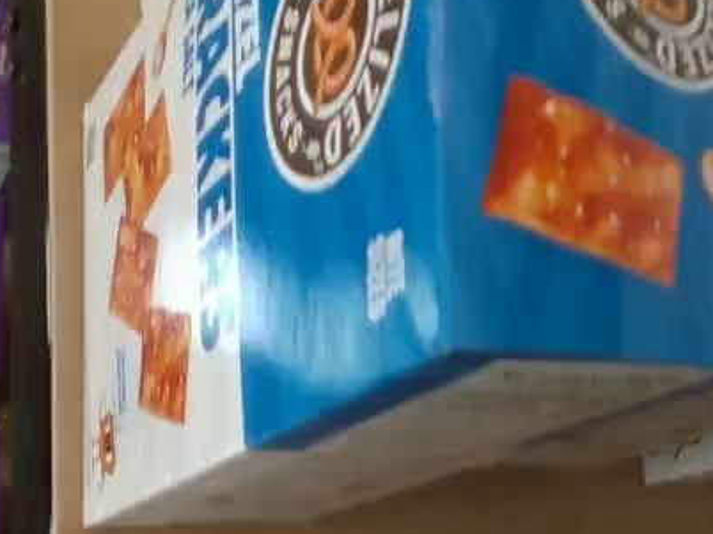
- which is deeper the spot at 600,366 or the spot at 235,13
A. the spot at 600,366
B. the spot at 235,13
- B
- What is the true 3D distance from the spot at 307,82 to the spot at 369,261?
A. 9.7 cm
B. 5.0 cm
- B
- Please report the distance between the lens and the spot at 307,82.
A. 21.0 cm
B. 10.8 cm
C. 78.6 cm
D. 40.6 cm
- A
